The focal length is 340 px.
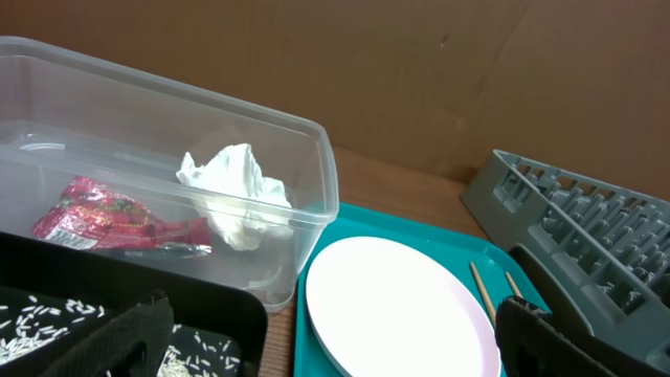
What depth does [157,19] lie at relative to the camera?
1.649ft

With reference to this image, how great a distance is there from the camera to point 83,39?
51.1 centimetres

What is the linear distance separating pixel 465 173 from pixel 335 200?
0.500m

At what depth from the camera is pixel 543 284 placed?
42.3 centimetres

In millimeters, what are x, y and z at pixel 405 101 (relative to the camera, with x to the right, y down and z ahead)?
(120, -154, 592)

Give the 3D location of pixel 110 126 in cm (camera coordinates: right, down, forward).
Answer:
(-24.4, -6.9, 36.4)

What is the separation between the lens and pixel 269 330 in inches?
10.57

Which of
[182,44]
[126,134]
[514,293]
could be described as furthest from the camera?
[182,44]

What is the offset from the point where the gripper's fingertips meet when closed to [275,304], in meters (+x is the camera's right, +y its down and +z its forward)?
(-0.050, 0.062, 0.188)

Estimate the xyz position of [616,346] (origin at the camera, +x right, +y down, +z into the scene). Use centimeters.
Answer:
(28.5, 16.0, 34.3)

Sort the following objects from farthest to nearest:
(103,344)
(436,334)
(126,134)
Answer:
1. (126,134)
2. (436,334)
3. (103,344)

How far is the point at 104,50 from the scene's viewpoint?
522 millimetres

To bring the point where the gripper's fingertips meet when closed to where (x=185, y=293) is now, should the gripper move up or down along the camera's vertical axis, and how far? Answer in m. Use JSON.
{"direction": "down", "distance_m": 0.039}

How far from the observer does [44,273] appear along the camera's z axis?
8.89 inches

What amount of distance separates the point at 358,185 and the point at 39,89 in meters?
0.396

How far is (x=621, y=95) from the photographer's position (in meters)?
0.615

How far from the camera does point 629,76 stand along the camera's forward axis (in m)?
0.596

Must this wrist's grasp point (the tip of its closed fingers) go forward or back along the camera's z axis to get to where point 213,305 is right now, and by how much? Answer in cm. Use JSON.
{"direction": "forward", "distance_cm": 14.5}

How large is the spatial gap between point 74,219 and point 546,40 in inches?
26.57

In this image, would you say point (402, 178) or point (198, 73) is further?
point (402, 178)

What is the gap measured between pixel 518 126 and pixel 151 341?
2.273 feet

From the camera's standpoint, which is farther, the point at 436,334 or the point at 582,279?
the point at 582,279

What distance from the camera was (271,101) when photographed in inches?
22.74

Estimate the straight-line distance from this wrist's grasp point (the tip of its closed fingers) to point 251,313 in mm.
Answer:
165

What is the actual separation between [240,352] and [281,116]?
0.781 feet

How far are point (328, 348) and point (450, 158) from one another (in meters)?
0.504

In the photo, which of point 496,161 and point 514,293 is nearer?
point 514,293
